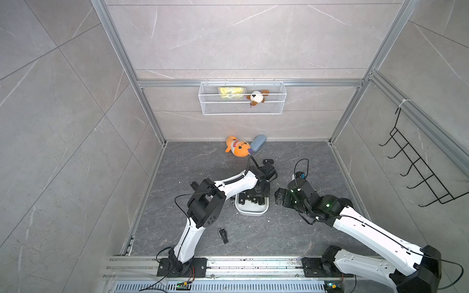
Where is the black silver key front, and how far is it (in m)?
(222, 232), 0.834 m
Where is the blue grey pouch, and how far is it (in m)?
(259, 140), 1.201 m
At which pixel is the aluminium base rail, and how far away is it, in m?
(256, 275), 0.743 m
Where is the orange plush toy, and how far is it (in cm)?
(241, 149), 107.2 cm
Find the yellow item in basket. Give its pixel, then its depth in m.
(225, 92), 0.855 m
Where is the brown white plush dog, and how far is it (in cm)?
(256, 97), 87.2 cm
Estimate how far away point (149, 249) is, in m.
0.803
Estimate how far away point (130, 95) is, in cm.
92.3
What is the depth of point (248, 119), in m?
1.134
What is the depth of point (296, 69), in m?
0.901
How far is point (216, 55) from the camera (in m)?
0.843
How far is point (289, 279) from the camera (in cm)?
72.7
